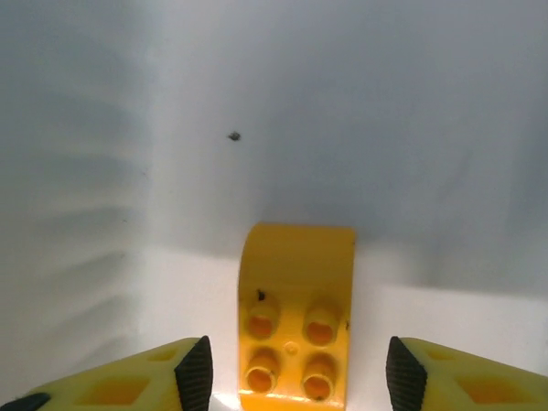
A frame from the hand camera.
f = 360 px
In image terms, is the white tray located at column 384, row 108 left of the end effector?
No.
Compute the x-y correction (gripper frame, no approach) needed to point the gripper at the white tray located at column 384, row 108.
Right: 25 mm, then up: 56 mm.
